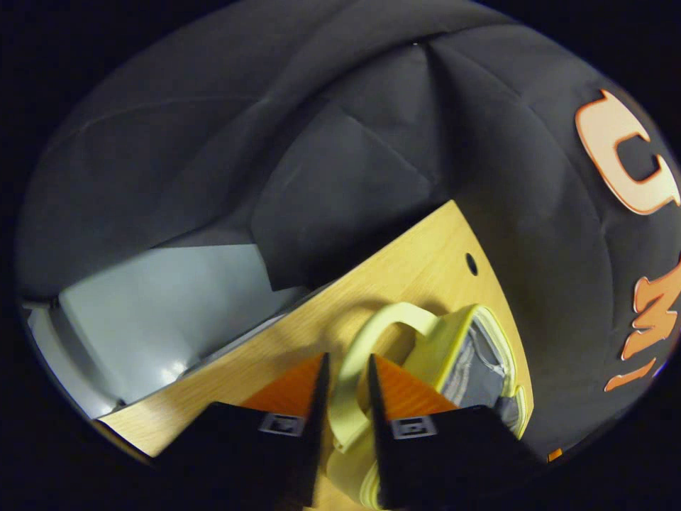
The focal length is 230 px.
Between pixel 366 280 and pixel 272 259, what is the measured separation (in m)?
0.789

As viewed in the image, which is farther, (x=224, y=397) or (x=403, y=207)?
(x=403, y=207)

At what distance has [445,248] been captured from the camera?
1.314 feet

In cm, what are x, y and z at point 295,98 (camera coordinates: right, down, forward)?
(-10.7, -40.0, 38.7)

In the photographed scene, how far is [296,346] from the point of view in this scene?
162 millimetres

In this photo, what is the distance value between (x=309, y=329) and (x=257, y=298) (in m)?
0.816

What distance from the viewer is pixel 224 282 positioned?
2.800 ft

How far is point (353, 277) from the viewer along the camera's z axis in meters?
0.230

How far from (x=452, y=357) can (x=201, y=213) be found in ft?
2.550

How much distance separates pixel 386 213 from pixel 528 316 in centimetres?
59.8

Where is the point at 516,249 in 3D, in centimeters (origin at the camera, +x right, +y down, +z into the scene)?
(46.6, -2.2, 47.1)

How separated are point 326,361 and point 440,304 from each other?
0.780 feet

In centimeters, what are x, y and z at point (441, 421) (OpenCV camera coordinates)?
(3.7, 7.1, 5.7)

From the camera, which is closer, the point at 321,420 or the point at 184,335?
the point at 321,420

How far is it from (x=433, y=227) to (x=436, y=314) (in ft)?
0.660

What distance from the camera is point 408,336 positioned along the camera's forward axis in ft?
0.735

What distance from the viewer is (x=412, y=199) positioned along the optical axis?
629 millimetres

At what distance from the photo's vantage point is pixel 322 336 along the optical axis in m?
0.180

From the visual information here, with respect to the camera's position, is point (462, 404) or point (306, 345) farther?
point (462, 404)

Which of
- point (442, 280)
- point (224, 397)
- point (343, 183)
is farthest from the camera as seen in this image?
point (343, 183)

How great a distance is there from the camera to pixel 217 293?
2.680ft

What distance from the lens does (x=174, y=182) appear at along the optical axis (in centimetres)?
43.3

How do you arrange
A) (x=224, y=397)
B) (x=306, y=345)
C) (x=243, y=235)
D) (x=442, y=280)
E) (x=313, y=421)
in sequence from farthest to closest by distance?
1. (x=243, y=235)
2. (x=442, y=280)
3. (x=306, y=345)
4. (x=224, y=397)
5. (x=313, y=421)
